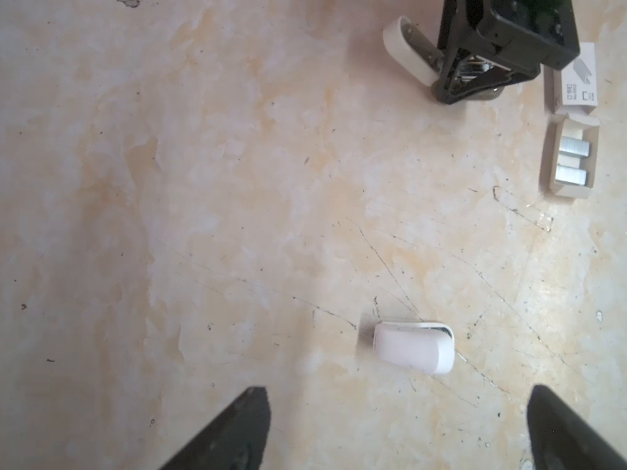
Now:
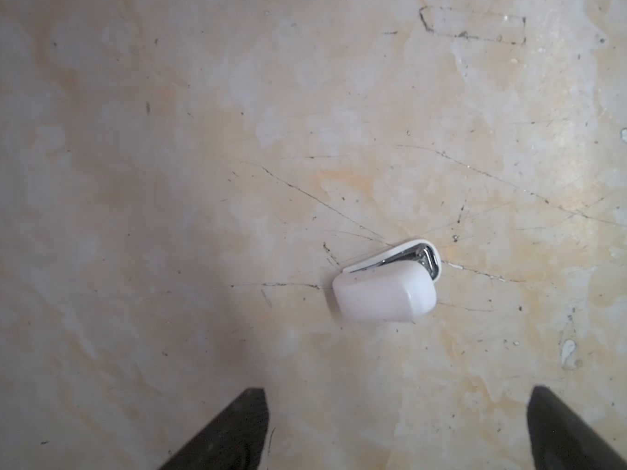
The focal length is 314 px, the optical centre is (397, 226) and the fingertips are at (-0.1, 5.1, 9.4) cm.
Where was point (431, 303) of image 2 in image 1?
[448, 368]
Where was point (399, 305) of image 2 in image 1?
[430, 357]
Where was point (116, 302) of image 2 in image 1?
[200, 270]
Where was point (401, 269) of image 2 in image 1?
[436, 333]
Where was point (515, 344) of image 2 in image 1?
[486, 445]
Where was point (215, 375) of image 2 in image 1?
[238, 365]
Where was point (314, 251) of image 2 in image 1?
[366, 300]
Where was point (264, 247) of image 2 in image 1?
[332, 280]
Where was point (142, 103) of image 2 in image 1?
[304, 156]
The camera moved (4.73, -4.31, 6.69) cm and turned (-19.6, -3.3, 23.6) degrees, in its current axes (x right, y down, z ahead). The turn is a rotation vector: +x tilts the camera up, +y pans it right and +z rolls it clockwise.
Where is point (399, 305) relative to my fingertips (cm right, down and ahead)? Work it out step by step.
In image 1: (430, 357)
Lens distortion: small
Without the rotation = (430, 357) rotated by (19.6, 3.3, -23.6) degrees = (471, 220)
Parallax in y = 220 − 305 = -85 px
Pixels from centre = 220 − 226 = -6 px
Depth = (focal length × move down − pixels from centre × move ahead) / parallax = (314 × (-4.31) − (-6) × 6.69) / (-85) = (-1353.34 − (-40.14)) / (-85) = -1313.2 / (-85) = 15.4 cm
Right of the camera ≈ 0.1 cm
Down from the camera ≈ 3.6 cm
Offset = (right, down, depth) − fingertips = (0.1, 3.6, 15.4) − (-0.1, 5.1, 9.4) = (0.2, -1.5, 6.0) cm
Would closing now pinch that exact spot? no
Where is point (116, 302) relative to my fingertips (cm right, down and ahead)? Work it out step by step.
In image 1: (200, 270)
Lens distortion: small
Without the rotation = (200, 270) rotated by (19.6, 3.3, -23.6) degrees = (240, 233)
Parallax in x = 240 − 116 = 124 px
Pixels from centre = 240 − 397 = -157 px
Depth = (focal length × move right − pixels from centre × move ahead) / parallax = (314 × 4.73 − (-157) × 6.69) / 124 = (1485.22 − (-1050.33)) / 124 = 2535.55 / 124 = 20.4 cm
Right of the camera ≈ -18.3 cm
Down from the camera ≈ 4.7 cm
Offset = (right, down, depth) − fingertips = (-18.3, 4.7, 20.4) − (-0.1, 5.1, 9.4) = (-18.2, -0.4, 11.0) cm
Would closing now pinch that exact spot? no
